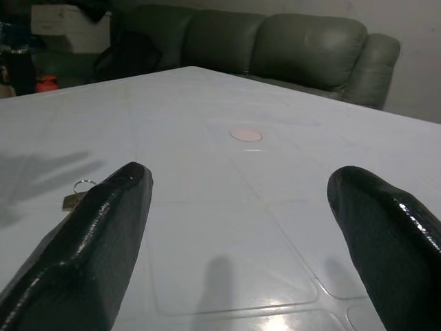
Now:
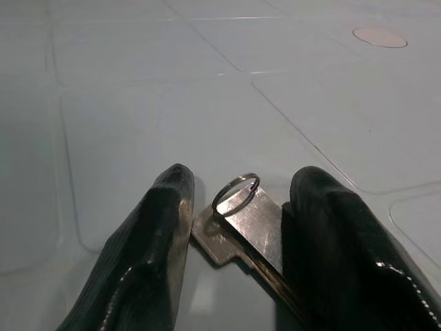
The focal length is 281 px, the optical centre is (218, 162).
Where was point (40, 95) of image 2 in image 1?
[29, 151]
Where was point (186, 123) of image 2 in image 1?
[90, 169]
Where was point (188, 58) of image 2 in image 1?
[118, 140]
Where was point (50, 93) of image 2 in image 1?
[34, 150]
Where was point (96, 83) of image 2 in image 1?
[59, 148]
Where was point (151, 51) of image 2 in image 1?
[100, 135]
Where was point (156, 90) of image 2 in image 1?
[87, 154]
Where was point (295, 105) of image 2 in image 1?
[155, 168]
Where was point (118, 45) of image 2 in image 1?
[85, 130]
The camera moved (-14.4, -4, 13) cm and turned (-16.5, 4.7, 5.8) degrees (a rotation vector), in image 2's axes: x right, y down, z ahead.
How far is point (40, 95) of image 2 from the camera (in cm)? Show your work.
In image 1: (29, 151)
Lens distortion: small
Corrected for the turn = (29, 151) rotated by (16.5, -4.7, -5.8) degrees = (-21, 87)
Shift in x = -21 - 40 = -61 px
Pixels from centre = -21 - 218 = -239 px
Depth = (focal length · move right - pixels from centre · move ahead) / shift = (281 · (-14.4) - (-239) · 13) / (-61) = (-4046.4 - (-3107)) / (-61) = -939.4 / (-61) = 15.4 cm
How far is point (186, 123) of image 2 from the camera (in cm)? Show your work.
In image 1: (90, 169)
Lens distortion: small
Corrected for the turn = (90, 169) rotated by (16.5, -4.7, -5.8) degrees = (54, 100)
Shift in x = 54 - 186 = -132 px
Pixels from centre = 54 - 218 = -164 px
Depth = (focal length · move right - pixels from centre · move ahead) / shift = (281 · (-14.4) - (-164) · 13) / (-132) = (-4046.4 - (-2132)) / (-132) = -1914.4 / (-132) = 14.5 cm
